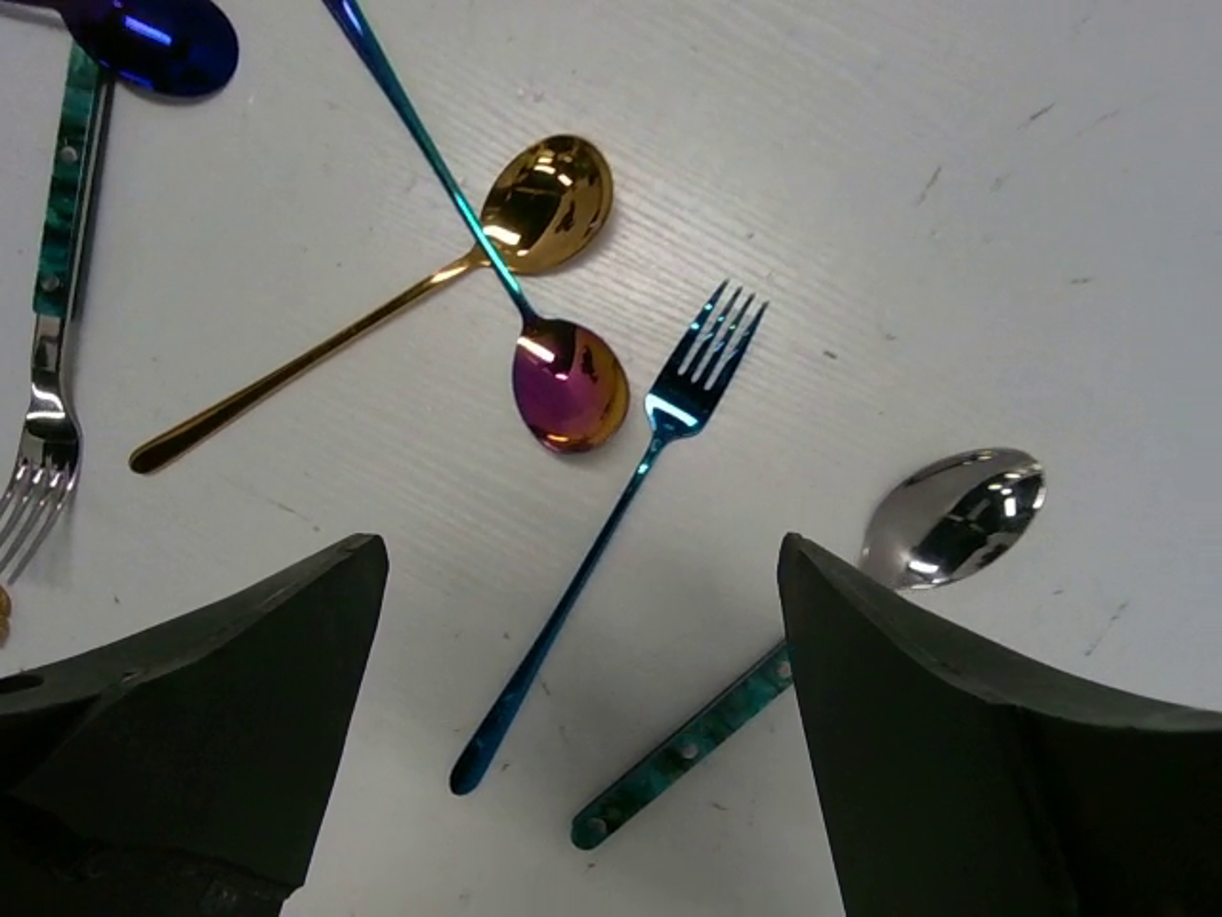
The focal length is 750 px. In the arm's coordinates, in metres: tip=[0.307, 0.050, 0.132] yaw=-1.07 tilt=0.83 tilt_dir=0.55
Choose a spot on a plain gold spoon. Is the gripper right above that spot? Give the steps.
Plain gold spoon: pixel (365, 316)
Where the gripper would land: (610, 494)
Gap right in the picture ≈ -0.090 m
Gap up in the picture ≈ 0.064 m
Picture right, in the arm's axes = (cos(yaw), sin(yaw)) = (cos(-1.07), sin(-1.07)) = (0.480, -0.877)
Picture up, in the arm's axes = (-sin(yaw), cos(yaw)) = (0.877, 0.480)
Move = gap right * picture right + gap up * picture up = -0.090 * (0.480, -0.877) + 0.064 * (0.877, 0.480) = (0.013, 0.110) m
Target = tip + move = (0.307, 0.050) + (0.013, 0.110) = (0.320, 0.160) m
Length of the move = sqrt(0.013^2 + 0.110^2) = 0.111 m
Lined up (within 0.02 m)? 0.111 >= 0.02, so no
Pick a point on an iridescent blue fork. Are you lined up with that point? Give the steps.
Iridescent blue fork: pixel (682, 398)
Where the gripper would land: (610, 494)
Gap right in the picture ≈ 0.026 m
Gap up in the picture ≈ 0.035 m
Picture right, in the arm's axes = (cos(yaw), sin(yaw)) = (cos(-1.07), sin(-1.07)) = (0.480, -0.877)
Picture up, in the arm's axes = (-sin(yaw), cos(yaw)) = (0.877, 0.480)
Move = gap right * picture right + gap up * picture up = 0.026 * (0.480, -0.877) + 0.035 * (0.877, 0.480) = (0.043, -0.006) m
Target = tip + move = (0.307, 0.050) + (0.043, -0.006) = (0.350, 0.044) m
Length of the move = sqrt(0.043^2 + (-0.006)^2) = 0.043 m
Lined up (within 0.02 m)? 0.043 >= 0.02, so no
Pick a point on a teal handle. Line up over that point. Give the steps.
Teal handle: pixel (695, 742)
Where the gripper would land: (610, 494)
Gap right in the picture ≈ 0.033 m
Gap up in the picture ≈ -0.090 m
Picture right, in the arm's axes = (cos(yaw), sin(yaw)) = (cos(-1.07), sin(-1.07)) = (0.480, -0.877)
Picture up, in the arm's axes = (-sin(yaw), cos(yaw)) = (0.877, 0.480)
Move = gap right * picture right + gap up * picture up = 0.033 * (0.480, -0.877) + (-0.090) * (0.877, 0.480) = (-0.063, -0.072) m
Target = tip + move = (0.307, 0.050) + (-0.063, -0.072) = (0.244, -0.022) m
Length of the move = sqrt((-0.063)^2 + (-0.072)^2) = 0.096 m
Lined up before moving (within 0.02 m)? 0.096 >= 0.02, so no
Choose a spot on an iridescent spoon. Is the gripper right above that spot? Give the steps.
Iridescent spoon: pixel (568, 384)
Where the gripper would land: (610, 494)
Gap right in the picture ≈ -0.013 m
Gap up in the picture ≈ 0.038 m
Picture right, in the arm's axes = (cos(yaw), sin(yaw)) = (cos(-1.07), sin(-1.07)) = (0.480, -0.877)
Picture up, in the arm's axes = (-sin(yaw), cos(yaw)) = (0.877, 0.480)
Move = gap right * picture right + gap up * picture up = -0.013 * (0.480, -0.877) + 0.038 * (0.877, 0.480) = (0.027, 0.030) m
Target = tip + move = (0.307, 0.050) + (0.027, 0.030) = (0.334, 0.080) m
Length of the move = sqrt(0.027^2 + 0.030^2) = 0.040 m
Lined up (within 0.02 m)? 0.040 >= 0.02, so no
